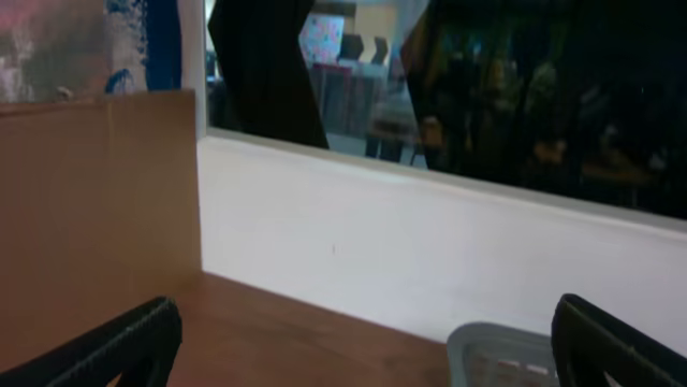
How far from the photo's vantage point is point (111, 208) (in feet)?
2.046

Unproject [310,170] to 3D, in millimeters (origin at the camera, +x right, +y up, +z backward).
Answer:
(-75, 50, -745)

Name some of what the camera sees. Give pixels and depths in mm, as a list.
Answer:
- container (505,360): 455 mm
- white wall (429,258): 732 mm

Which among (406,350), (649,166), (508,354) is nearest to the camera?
(508,354)

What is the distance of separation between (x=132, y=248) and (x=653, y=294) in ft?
3.263

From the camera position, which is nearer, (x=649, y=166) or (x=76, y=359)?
(x=76, y=359)

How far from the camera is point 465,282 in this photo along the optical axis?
72.7cm

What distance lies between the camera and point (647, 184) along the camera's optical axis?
0.632 meters

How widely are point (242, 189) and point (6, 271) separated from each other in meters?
0.416

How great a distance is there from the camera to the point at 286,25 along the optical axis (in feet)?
2.319

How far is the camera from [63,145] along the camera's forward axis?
0.529 meters

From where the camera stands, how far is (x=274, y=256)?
2.778 ft

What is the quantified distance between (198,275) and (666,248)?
1001 millimetres

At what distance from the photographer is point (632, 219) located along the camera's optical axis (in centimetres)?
61.9

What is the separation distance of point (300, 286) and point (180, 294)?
287 mm

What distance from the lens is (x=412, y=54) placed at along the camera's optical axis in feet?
2.180

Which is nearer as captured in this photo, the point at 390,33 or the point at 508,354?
the point at 508,354

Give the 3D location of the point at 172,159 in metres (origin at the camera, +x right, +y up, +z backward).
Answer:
(-0.373, 0.074, -0.745)
